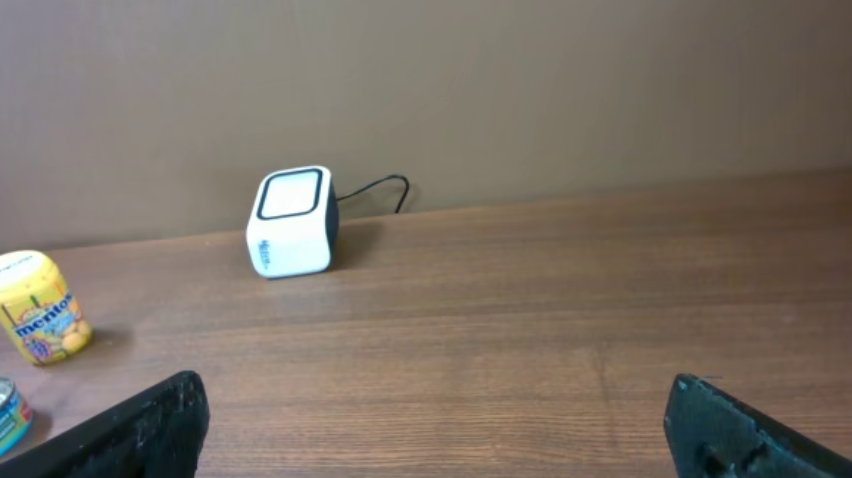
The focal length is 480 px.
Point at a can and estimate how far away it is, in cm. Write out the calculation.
Location: (21, 283)
Edge pixels: (4, 255), (66, 358)
Size in pixels = √((66 - 4)² + (358 - 255)²) = 120 px
True size ≈ 11.1 cm
Distance from the camera = focal length × true size / size in pixels = 480 × 11.1 / 120 = 44.4 cm
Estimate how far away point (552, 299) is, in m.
0.430
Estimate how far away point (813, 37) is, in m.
0.528
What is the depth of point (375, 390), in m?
0.360
